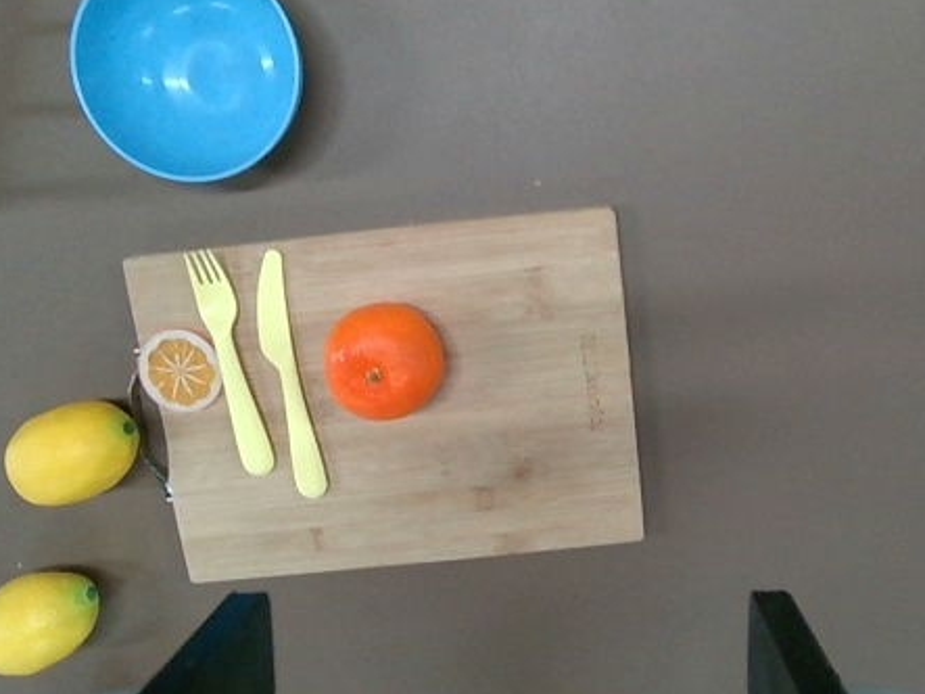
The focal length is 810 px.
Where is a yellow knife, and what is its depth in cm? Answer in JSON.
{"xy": [272, 304], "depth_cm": 54.2}
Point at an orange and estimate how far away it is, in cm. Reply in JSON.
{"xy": [383, 352], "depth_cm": 49.4}
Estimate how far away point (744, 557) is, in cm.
59.2
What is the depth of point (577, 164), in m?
0.539
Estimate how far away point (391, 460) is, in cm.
56.4
